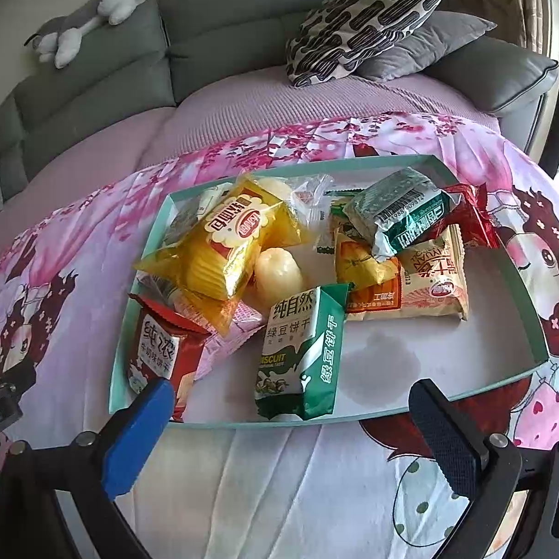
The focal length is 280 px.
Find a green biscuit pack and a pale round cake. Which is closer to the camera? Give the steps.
Green biscuit pack: at (300, 353), depth ≈ 14.3 cm
Pale round cake: at (277, 268), depth ≈ 18.1 cm
Depths: 14.3 < 18.1
Closer: green biscuit pack
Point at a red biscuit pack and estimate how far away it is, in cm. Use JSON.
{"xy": [160, 346], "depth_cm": 14.6}
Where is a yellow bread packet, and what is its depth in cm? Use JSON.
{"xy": [222, 243], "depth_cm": 14.8}
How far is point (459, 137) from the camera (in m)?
0.31
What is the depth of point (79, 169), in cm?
52.8
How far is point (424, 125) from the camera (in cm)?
33.3
